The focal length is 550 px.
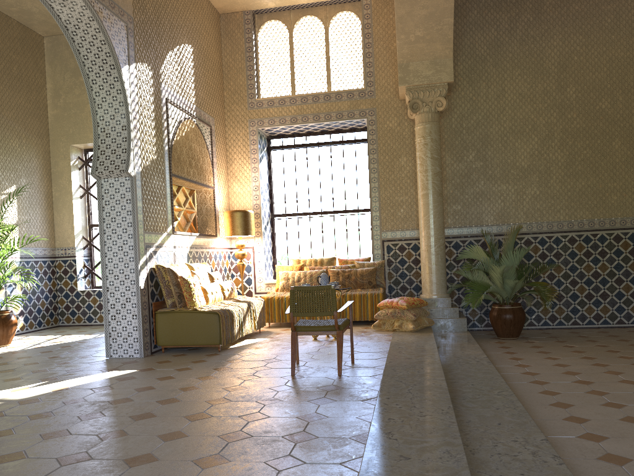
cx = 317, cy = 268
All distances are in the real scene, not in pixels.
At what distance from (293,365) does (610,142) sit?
9743 millimetres

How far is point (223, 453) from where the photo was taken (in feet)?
14.9

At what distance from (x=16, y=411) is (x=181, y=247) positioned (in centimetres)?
541

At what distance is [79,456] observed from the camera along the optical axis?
4.62 metres

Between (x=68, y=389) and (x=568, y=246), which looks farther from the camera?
(x=568, y=246)

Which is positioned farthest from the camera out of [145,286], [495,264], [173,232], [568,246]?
[568,246]

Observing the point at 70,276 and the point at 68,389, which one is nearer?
the point at 68,389

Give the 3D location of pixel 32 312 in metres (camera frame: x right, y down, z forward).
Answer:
(-7.35, 1.14, 14.16)

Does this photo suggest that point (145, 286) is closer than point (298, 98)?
Yes

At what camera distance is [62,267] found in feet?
49.7

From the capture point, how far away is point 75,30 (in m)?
8.65

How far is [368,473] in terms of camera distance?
3973mm

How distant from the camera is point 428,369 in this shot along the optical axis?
7433 millimetres

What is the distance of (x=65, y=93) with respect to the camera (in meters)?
15.0

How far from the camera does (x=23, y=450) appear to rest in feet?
15.9

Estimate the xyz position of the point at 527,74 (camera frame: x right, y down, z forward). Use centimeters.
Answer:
(497, -459, 1293)

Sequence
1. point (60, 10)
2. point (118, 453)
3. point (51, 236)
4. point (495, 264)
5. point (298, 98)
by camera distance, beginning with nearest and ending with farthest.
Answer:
point (118, 453) → point (60, 10) → point (495, 264) → point (298, 98) → point (51, 236)

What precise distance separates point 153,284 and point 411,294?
6403mm

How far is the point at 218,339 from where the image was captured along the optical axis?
9566mm

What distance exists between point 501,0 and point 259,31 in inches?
236

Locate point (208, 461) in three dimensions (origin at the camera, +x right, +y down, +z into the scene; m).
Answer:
(-0.86, 1.53, 4.36)

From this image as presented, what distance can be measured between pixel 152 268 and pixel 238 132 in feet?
18.4

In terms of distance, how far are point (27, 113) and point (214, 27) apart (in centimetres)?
538
